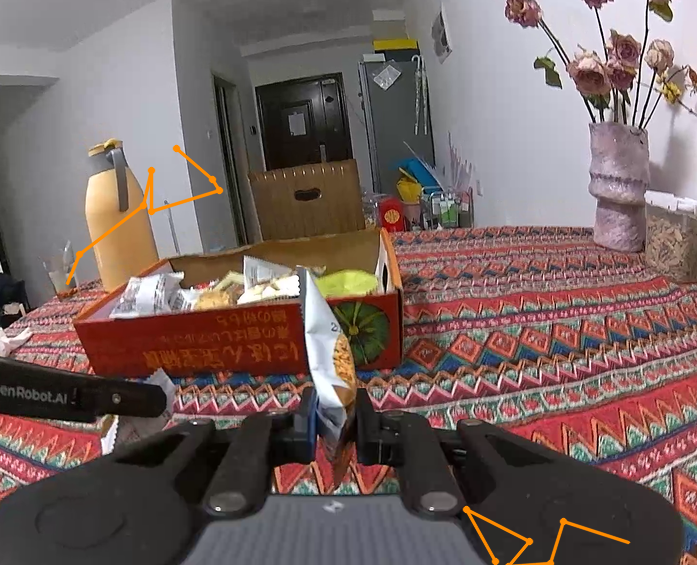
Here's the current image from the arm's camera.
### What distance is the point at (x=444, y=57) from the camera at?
It's about 77.5 inches away.

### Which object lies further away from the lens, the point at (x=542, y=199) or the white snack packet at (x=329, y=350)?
The point at (x=542, y=199) is the farther one.

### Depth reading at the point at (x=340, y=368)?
Looks like 4.4 inches.

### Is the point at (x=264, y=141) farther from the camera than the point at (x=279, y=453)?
yes

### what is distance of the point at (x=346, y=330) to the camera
It's 10.8 inches away.

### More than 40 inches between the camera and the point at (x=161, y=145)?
yes

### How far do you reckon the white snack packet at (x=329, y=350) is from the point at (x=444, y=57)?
My estimate is 97.5 inches.

